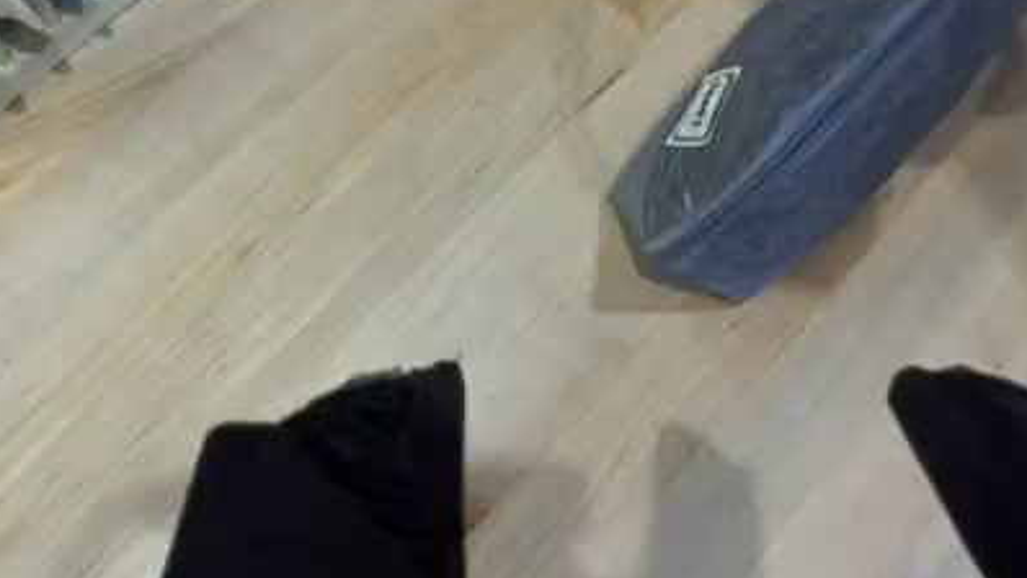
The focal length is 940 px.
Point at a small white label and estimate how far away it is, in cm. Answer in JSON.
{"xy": [695, 127], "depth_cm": 37.4}
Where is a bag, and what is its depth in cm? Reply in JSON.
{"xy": [845, 70], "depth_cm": 33.0}
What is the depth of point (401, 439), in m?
0.14
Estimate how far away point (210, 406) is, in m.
0.37
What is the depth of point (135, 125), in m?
0.40
